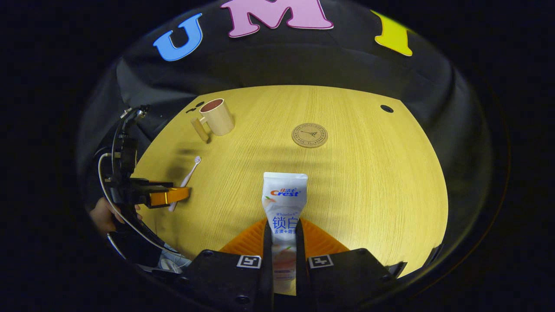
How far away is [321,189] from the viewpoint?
0.258 metres

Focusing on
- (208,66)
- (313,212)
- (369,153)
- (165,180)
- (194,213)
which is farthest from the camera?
(208,66)

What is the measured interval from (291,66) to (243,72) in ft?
0.703

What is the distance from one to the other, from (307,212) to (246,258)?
0.190 meters

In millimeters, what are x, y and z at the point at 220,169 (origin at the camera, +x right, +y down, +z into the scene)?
(-145, 27, 323)

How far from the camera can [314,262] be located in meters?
0.059

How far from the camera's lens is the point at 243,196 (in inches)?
10.71

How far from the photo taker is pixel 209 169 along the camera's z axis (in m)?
0.328

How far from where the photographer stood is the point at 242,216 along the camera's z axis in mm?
246

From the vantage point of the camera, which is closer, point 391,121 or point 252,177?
point 252,177

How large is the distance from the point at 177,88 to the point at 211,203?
2.654 ft

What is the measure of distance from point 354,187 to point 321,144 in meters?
0.139

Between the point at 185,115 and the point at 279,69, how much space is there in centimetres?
49.9

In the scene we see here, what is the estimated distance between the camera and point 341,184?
0.256 m

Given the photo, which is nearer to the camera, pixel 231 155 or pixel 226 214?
pixel 226 214

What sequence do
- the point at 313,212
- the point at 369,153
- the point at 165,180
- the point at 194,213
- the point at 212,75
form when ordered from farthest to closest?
the point at 212,75 → the point at 165,180 → the point at 369,153 → the point at 194,213 → the point at 313,212

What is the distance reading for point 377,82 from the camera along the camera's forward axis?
360mm

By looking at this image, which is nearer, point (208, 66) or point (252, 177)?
point (252, 177)

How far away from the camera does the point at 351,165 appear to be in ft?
0.905

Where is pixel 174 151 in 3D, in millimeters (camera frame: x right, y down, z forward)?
(-369, -36, 395)

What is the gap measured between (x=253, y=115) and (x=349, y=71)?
1.370ft

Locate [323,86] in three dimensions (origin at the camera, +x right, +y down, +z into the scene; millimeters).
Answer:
(192, -356, 490)

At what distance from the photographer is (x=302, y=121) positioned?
383 mm
